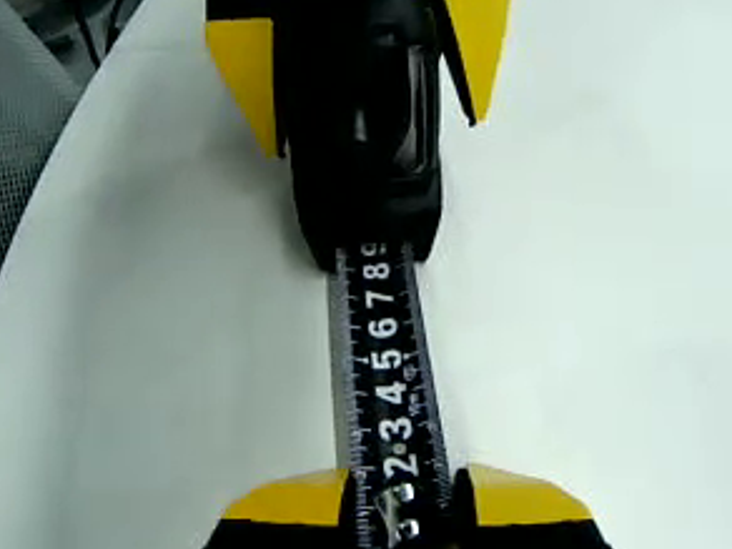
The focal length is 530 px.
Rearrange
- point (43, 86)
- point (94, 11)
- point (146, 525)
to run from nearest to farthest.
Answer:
point (146, 525) < point (43, 86) < point (94, 11)

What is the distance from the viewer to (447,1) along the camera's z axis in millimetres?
137

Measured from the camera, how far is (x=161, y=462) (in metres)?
0.14

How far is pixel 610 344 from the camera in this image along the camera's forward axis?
148 millimetres

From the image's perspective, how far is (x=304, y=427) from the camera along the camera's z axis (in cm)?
14.4

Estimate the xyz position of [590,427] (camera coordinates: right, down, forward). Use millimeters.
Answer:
(61, 43, 134)

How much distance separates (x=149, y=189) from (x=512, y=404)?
0.545 ft

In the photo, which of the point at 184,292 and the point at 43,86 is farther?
the point at 43,86

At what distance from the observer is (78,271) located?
0.19m

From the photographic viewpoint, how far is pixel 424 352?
0.469 feet

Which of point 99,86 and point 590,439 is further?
point 99,86

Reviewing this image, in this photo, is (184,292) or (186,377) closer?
(186,377)

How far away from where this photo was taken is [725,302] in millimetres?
150

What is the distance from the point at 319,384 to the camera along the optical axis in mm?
151

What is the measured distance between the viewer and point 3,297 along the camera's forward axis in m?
0.18

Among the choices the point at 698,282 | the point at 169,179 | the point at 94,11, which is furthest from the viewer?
the point at 94,11

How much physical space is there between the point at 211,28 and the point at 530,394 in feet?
0.46

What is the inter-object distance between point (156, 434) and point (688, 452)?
15.2 centimetres

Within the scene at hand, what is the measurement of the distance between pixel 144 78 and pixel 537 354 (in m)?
0.25

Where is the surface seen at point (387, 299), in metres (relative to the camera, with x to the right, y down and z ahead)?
(0.006, 0.007, 0.153)

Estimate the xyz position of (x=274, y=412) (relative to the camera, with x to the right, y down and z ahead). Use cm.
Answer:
(-2.6, 4.0, 14.7)

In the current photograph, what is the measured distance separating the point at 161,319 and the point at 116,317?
1.9cm

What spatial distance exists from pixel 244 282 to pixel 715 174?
19.1 cm
